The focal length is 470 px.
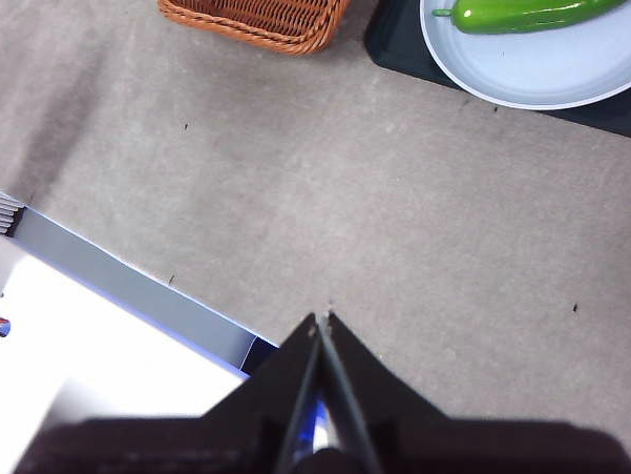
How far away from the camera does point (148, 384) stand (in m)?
0.461

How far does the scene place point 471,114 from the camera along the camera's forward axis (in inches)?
15.44

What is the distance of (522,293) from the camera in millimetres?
352

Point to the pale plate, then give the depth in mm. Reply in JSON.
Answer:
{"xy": [565, 74], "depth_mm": 365}

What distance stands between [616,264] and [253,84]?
354mm

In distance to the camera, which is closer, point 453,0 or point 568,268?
point 568,268

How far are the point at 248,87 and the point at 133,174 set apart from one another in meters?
0.154

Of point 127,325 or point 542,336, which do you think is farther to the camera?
point 127,325

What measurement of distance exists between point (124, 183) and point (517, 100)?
391 millimetres

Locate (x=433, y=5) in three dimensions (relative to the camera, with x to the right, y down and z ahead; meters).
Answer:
(0.099, -0.194, 0.397)

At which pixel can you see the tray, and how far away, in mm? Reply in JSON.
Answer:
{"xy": [397, 42], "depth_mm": 424}

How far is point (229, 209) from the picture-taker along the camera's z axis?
45.7 centimetres

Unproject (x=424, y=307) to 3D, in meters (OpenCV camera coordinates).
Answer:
(0.087, 0.056, 0.375)

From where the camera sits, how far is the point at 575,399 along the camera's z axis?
32.8 centimetres

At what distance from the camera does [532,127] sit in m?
0.373

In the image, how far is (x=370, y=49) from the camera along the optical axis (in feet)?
1.418

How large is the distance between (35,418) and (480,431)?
0.566 metres

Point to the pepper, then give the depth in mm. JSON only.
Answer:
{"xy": [533, 8], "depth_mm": 357}

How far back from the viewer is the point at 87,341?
0.495 m

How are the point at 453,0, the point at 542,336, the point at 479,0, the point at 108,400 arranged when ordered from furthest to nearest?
the point at 108,400, the point at 453,0, the point at 479,0, the point at 542,336
